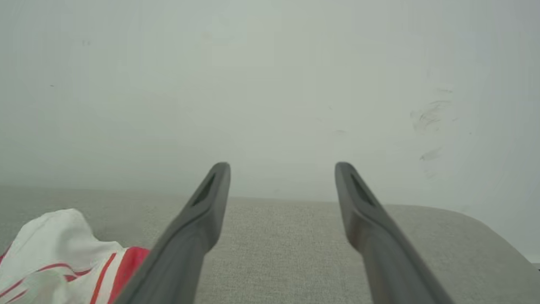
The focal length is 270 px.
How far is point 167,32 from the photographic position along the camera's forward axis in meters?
0.552

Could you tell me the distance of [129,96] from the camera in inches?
23.83

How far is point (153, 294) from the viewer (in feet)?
0.207

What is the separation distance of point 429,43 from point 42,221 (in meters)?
0.673

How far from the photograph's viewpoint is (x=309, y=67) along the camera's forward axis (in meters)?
0.551

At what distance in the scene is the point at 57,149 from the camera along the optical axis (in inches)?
26.34

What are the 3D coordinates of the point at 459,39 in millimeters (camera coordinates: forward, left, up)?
(507, -379, 225)

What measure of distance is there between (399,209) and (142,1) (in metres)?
0.628

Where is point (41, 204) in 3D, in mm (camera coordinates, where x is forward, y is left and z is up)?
(429, 369, -84)

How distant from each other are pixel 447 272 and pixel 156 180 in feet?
2.051

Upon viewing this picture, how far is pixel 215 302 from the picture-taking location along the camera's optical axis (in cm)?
25.3

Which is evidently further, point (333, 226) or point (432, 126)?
point (432, 126)

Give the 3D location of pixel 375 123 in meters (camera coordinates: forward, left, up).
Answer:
(0.579, -0.235, 0.064)

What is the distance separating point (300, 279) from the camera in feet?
0.922

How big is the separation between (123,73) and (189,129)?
182 mm

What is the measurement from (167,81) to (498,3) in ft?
2.257

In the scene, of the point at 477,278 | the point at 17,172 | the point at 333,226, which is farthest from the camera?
the point at 17,172

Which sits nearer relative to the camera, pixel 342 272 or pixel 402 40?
pixel 342 272

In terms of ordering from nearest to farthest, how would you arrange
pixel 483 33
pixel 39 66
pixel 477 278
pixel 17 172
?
pixel 477 278 < pixel 483 33 < pixel 39 66 < pixel 17 172

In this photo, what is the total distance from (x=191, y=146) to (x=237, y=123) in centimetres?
12.8

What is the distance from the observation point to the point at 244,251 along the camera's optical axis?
0.319 meters

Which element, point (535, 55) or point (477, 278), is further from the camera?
point (535, 55)

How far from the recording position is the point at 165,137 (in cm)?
63.1
